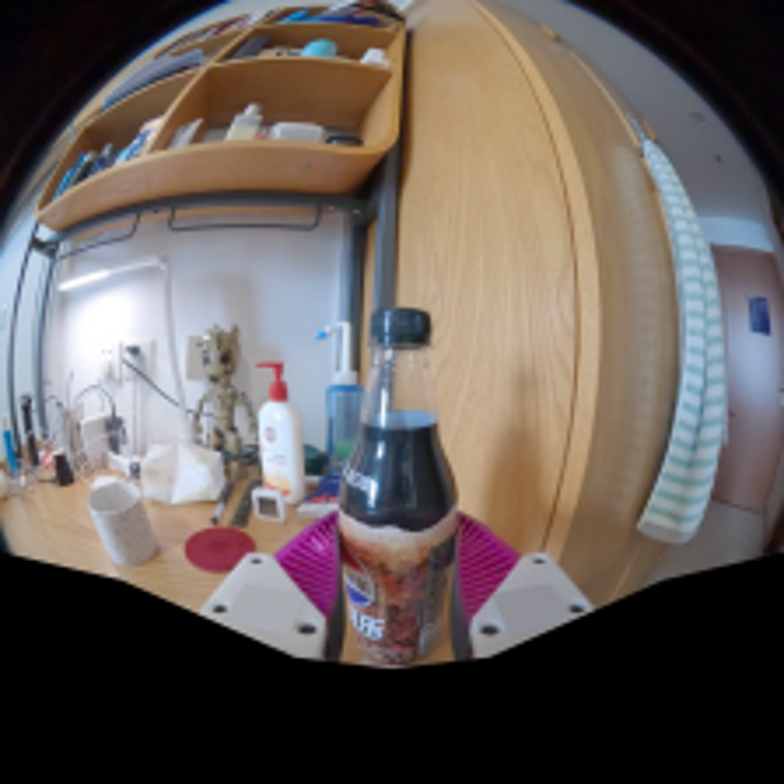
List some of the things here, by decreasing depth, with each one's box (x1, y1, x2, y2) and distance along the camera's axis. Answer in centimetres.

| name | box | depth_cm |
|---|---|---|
| blue spray bottle | [315, 322, 364, 476] | 48.4 |
| wooden figurine | [192, 326, 259, 480] | 44.2 |
| small white bottle | [256, 364, 304, 504] | 38.9 |
| white tissue pack | [140, 444, 224, 504] | 35.3 |
| red round coaster | [186, 528, 256, 570] | 26.5 |

